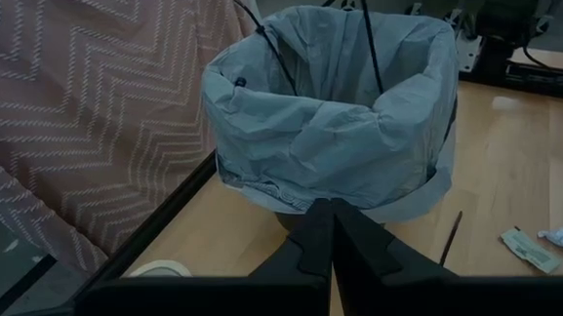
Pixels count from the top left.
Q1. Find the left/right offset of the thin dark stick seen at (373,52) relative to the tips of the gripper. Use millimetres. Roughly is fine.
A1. 63 right

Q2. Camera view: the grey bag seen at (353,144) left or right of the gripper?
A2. right

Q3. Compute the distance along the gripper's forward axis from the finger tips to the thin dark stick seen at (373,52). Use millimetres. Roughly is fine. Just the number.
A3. 263

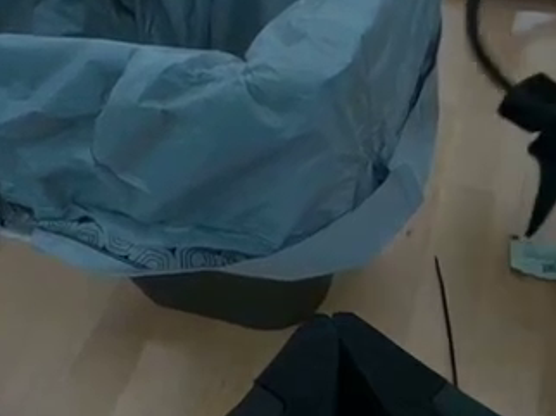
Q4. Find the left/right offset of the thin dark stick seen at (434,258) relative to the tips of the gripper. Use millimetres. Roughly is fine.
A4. 98 right

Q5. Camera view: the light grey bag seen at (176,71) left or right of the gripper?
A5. left

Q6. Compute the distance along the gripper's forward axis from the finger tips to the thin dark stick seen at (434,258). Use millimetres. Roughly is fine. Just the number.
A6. 291

